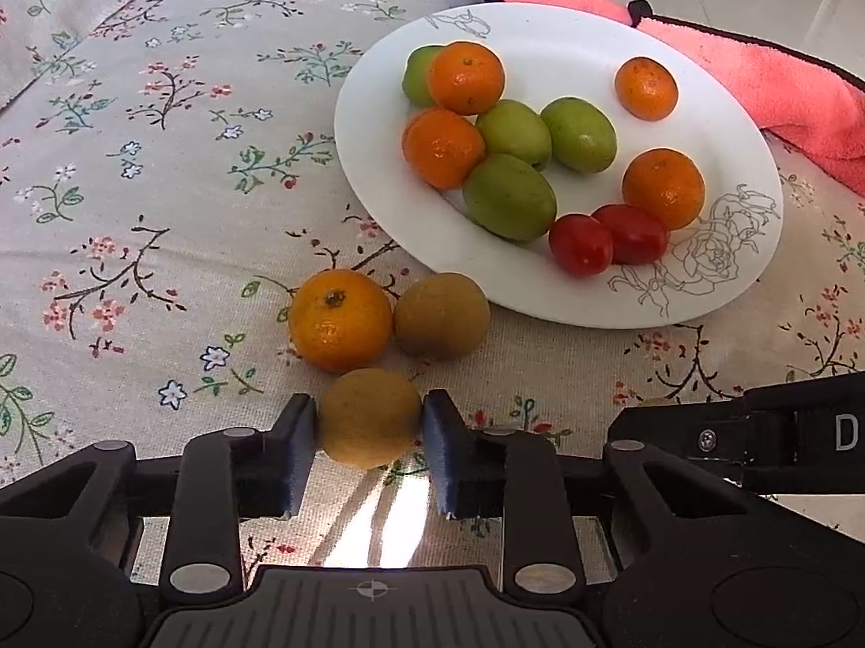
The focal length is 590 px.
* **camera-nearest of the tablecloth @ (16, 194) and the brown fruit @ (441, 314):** the brown fruit
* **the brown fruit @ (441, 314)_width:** 30 millimeters
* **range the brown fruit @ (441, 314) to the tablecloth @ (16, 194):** 191 millimeters
